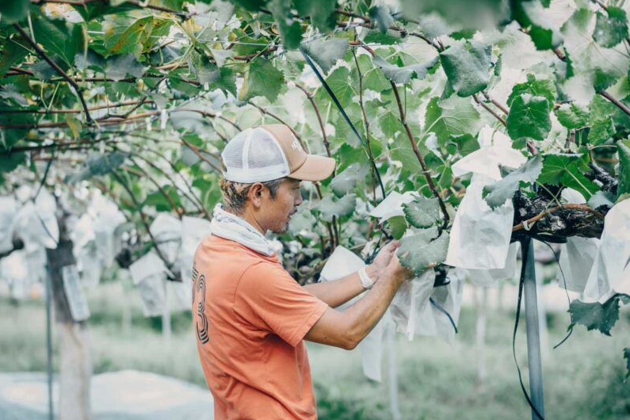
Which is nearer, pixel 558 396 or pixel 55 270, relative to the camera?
pixel 55 270

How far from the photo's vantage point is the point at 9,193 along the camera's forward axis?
162 inches

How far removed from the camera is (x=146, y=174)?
2800 millimetres

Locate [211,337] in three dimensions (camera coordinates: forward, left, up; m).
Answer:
(1.70, 0.26, -0.33)

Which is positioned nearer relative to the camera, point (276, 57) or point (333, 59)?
point (333, 59)

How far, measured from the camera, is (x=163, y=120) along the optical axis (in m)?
2.19

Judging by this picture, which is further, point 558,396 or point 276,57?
point 558,396

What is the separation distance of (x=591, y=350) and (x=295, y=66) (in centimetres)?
740

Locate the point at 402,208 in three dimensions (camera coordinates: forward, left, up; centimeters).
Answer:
(171, -22, 1)

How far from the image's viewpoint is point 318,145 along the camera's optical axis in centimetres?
236

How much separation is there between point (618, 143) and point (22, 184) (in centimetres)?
367

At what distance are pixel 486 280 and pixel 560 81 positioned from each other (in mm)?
776

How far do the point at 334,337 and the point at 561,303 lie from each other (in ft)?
43.9

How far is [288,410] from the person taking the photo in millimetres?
1659

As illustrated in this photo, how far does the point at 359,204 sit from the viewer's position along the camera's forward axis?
2.42m

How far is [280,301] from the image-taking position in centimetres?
157

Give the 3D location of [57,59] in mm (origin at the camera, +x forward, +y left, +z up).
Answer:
(1602, 621, 362)

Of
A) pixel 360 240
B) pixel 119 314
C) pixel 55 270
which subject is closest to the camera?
pixel 360 240

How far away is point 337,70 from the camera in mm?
1794

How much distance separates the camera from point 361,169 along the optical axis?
1.93 meters

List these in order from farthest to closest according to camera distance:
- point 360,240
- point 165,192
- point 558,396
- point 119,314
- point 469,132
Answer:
point 119,314 → point 558,396 → point 165,192 → point 360,240 → point 469,132

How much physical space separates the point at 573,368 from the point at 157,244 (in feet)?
18.8

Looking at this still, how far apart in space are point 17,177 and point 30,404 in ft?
10.3
